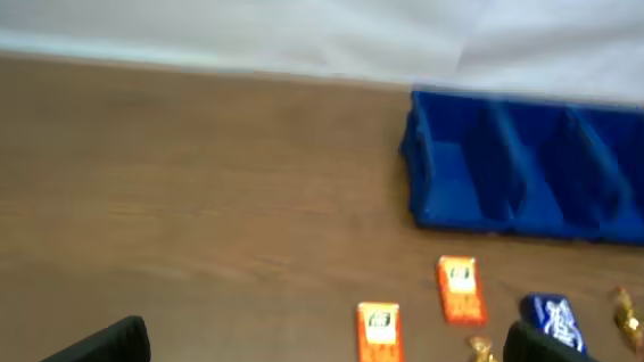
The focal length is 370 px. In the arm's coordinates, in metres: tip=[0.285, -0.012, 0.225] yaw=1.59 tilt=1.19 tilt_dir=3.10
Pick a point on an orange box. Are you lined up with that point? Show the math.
Orange box: pixel (378, 314)
Where the gripper would land if lowered straight down: below the picture
Offset right in the picture ≈ 0.070 m
Offset up in the picture ≈ 0.112 m
Picture right, in the arm's axes = (cos(yaw), sin(yaw)) = (cos(1.59), sin(1.59)) = (-0.019, 1.000)
Picture up, in the arm's axes = (-sin(yaw), cos(yaw)) = (-1.000, -0.019)
Move = offset right · picture right + offset up · picture up = 0.070 · (-0.019, 1.000) + 0.112 · (-1.000, -0.019) = (-0.113, 0.068) m
Target = tip + move = (0.285, -0.012) + (-0.113, 0.068) = (0.172, 0.056) m
Distance to move = √((-0.113)² + 0.068²) = 0.132 m
Lined up (within 0.02 m)? 0.132 ≥ 0.02, so no
